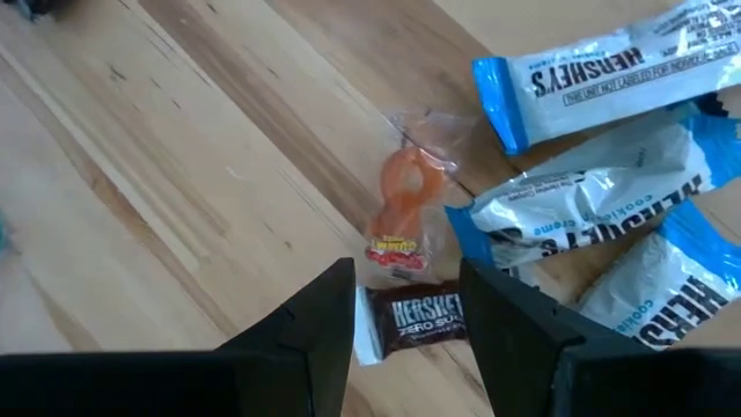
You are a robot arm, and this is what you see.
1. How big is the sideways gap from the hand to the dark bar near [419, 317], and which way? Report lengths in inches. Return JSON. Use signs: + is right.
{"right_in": 0.2}
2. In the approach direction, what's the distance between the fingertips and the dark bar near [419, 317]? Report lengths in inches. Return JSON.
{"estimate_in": 1.1}
